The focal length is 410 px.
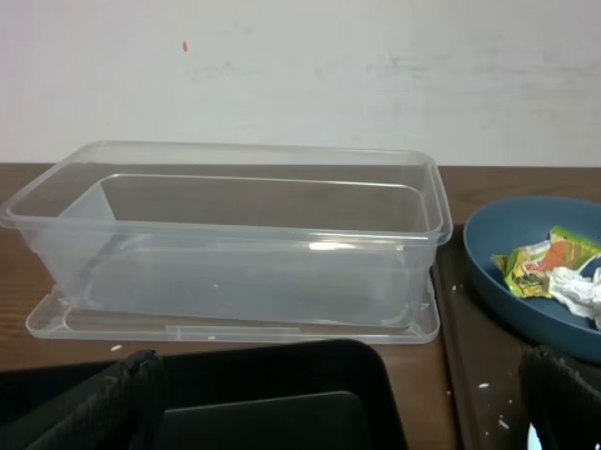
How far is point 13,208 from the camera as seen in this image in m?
0.31

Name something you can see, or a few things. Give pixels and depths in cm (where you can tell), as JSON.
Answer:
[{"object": "clear tub", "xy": [238, 238]}, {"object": "black tray", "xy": [251, 401], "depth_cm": 27.5}, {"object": "plate", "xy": [500, 269]}]

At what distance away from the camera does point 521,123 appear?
559mm

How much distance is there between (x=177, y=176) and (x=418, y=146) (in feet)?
1.16

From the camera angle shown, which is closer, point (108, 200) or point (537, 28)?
point (108, 200)

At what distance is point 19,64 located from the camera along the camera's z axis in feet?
1.94

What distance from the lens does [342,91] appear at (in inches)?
22.21

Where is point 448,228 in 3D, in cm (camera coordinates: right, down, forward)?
(9.9, 0.2, 26.2)

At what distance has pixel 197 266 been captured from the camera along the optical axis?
0.30 metres

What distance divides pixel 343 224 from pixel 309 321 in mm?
124

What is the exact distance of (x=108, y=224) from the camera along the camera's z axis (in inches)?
11.32

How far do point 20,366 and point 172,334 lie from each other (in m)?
0.11

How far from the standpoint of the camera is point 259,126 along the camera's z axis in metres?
0.60

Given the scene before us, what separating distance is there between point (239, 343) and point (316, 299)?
0.227 feet

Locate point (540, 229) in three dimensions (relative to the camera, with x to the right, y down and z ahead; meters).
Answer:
(0.246, 0.004, 0.394)

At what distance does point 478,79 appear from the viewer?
0.54m

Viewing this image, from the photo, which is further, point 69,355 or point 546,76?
point 546,76

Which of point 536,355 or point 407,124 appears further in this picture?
point 407,124
